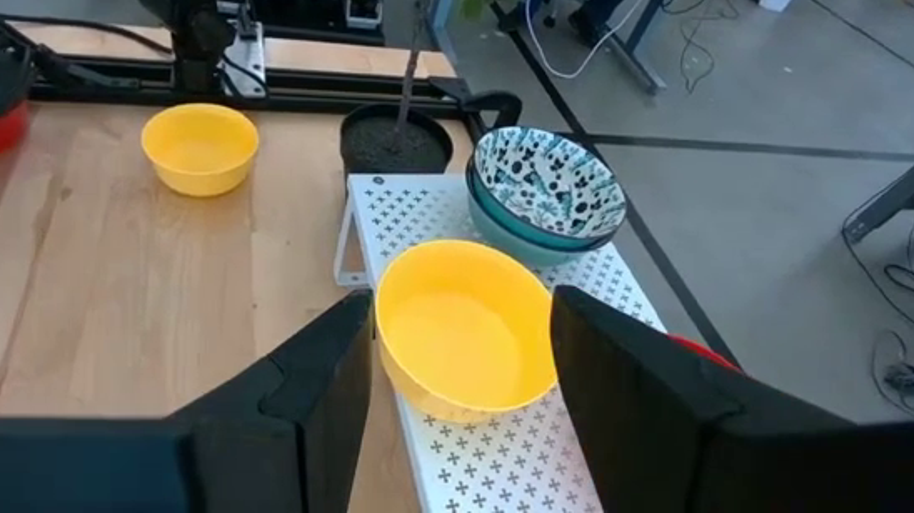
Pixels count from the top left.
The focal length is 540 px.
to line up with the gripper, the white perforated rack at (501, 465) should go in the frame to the left.
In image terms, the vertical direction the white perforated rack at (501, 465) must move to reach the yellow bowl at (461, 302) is up.
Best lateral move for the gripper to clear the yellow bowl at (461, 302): left.
